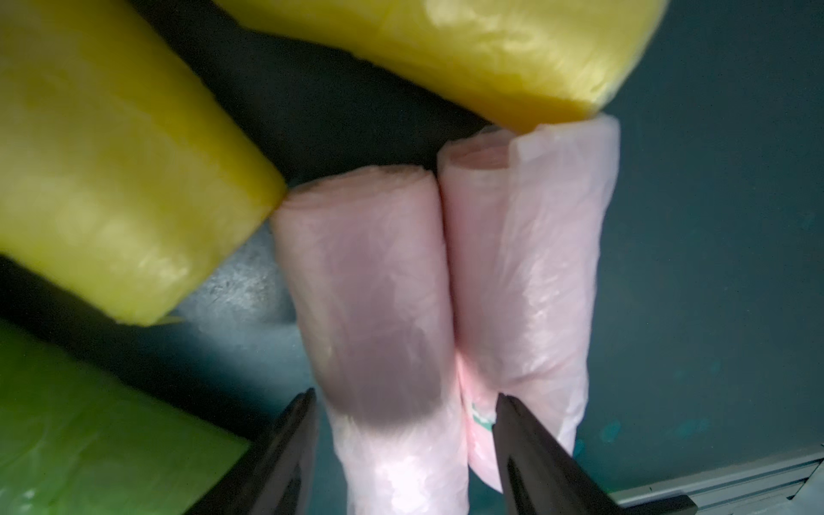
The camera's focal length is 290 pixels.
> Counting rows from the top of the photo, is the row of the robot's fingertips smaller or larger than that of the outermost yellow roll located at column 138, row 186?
Larger
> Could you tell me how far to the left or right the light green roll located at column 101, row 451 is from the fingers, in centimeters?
Left by 9.1 centimeters
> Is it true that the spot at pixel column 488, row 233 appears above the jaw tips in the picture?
Yes
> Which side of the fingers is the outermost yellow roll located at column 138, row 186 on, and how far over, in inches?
Left by 2.2 inches
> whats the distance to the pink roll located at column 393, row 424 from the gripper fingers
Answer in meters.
0.009 meters
